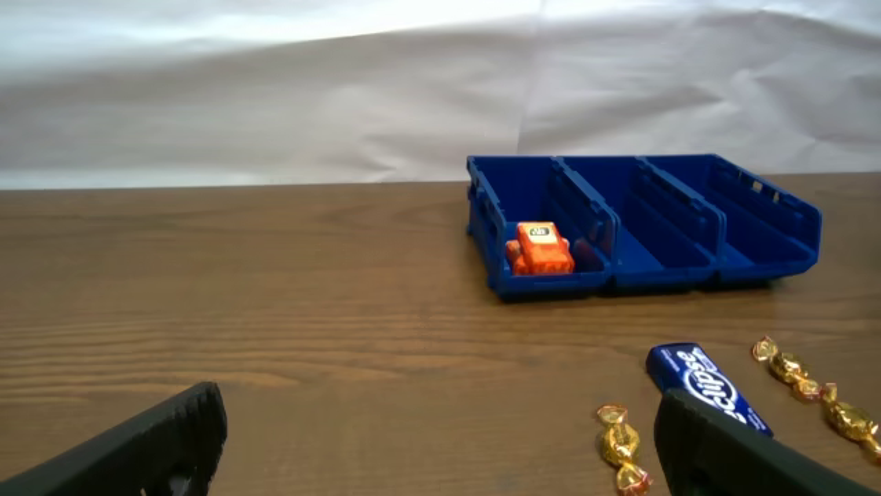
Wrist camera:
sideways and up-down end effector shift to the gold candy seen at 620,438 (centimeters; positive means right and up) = (10.8, -15.0)
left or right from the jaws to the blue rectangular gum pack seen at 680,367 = right
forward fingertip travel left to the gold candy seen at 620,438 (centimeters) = 12.7
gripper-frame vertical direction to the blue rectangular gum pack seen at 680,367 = down
